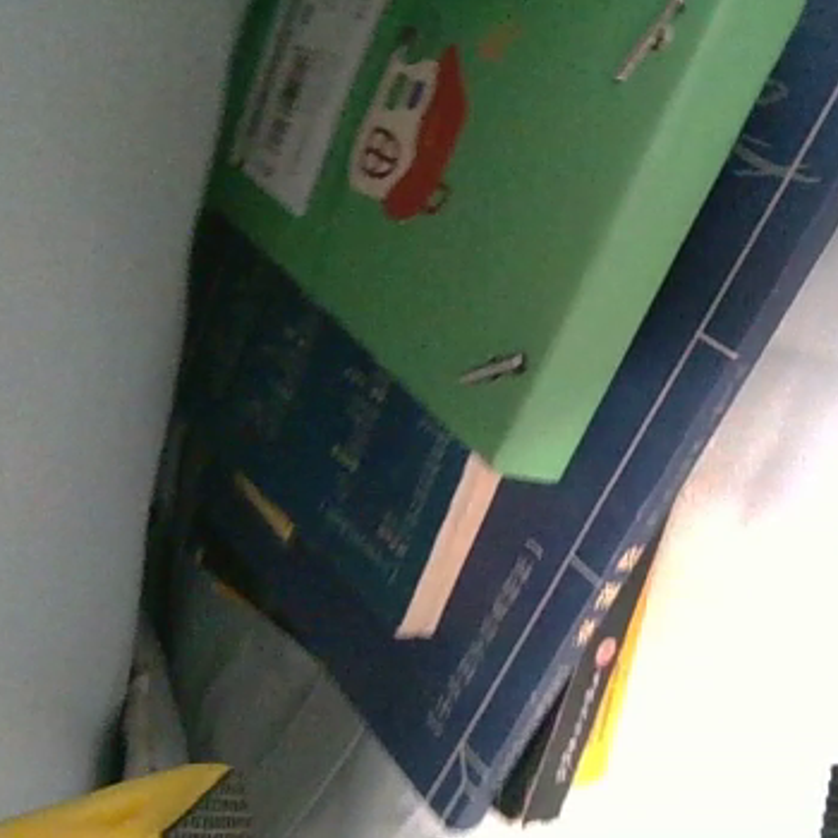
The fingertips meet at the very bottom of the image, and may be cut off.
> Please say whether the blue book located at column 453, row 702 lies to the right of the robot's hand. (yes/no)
No
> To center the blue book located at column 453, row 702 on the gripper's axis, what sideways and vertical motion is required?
Left: 2 cm, then down: 6 cm
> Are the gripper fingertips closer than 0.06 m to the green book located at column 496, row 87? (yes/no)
No
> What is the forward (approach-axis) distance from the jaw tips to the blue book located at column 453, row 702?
Approximately 9 cm
